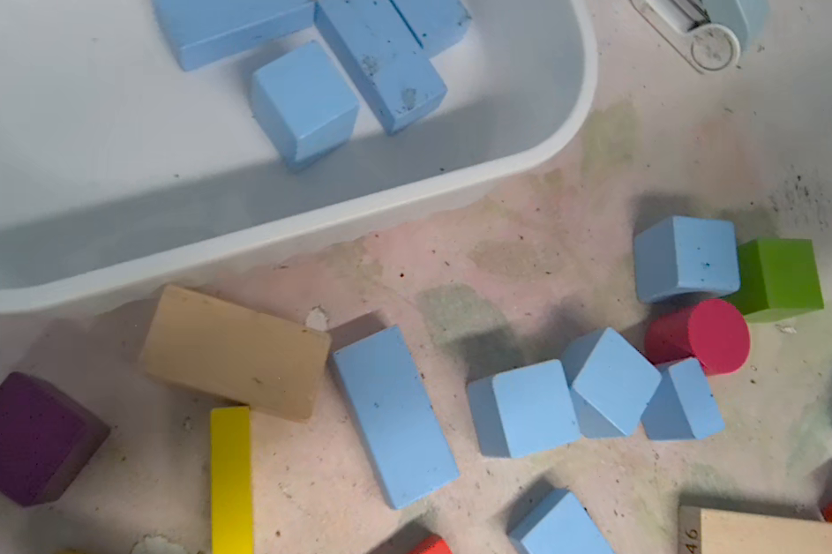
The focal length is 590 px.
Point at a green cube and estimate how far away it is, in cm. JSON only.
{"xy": [775, 262], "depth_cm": 26.2}
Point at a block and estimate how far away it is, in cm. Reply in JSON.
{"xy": [404, 442], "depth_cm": 22.4}
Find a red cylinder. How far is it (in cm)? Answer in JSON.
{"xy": [704, 332], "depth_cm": 24.6}
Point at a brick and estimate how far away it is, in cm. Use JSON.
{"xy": [28, 442], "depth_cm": 18.5}
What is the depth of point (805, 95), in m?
0.327
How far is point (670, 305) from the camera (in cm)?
28.0
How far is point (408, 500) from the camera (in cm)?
22.0
